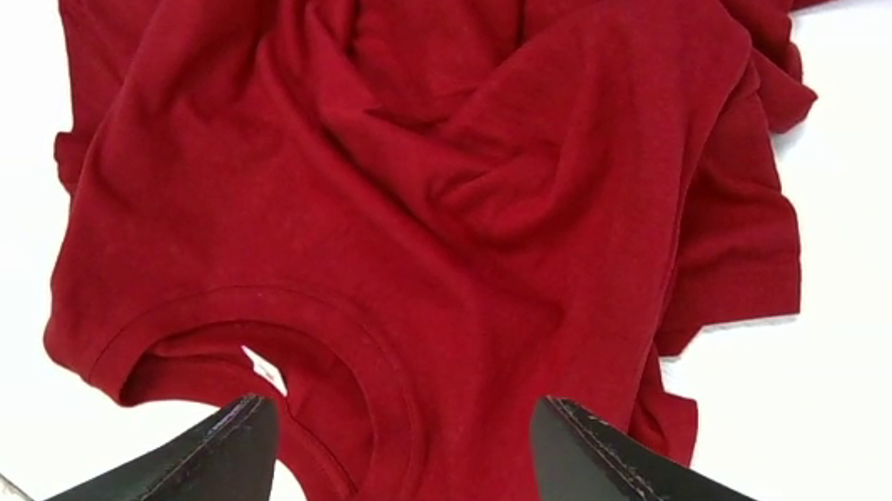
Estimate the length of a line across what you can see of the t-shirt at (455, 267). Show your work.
Physical size: about 35.8 cm
Edges: (55, 267), (797, 267)
Size in the image = 797 - 55 = 742 px
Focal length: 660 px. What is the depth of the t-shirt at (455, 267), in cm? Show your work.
Depth = focal length * physical size / size in the image = 660 * 35.8 / 742 = 31.8 cm
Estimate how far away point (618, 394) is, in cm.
26.7
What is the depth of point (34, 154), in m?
0.399
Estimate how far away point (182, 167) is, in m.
0.355
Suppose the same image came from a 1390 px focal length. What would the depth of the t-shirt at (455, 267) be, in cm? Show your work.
Depth = focal length * physical size / size in the image = 1390 * 35.8 / 742 = 67.1 cm
